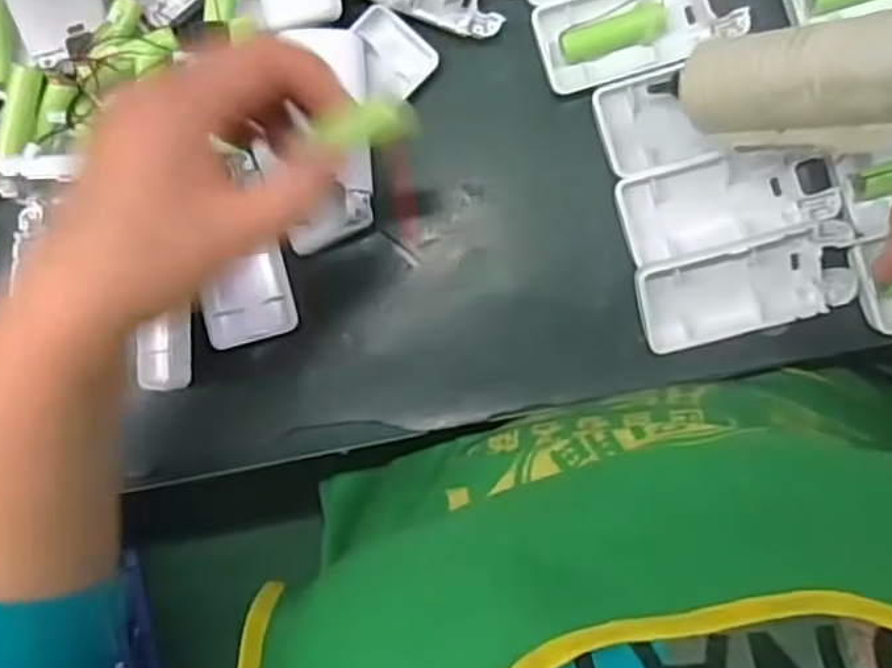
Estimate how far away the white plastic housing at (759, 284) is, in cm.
36.3
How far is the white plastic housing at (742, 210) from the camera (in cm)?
36.9
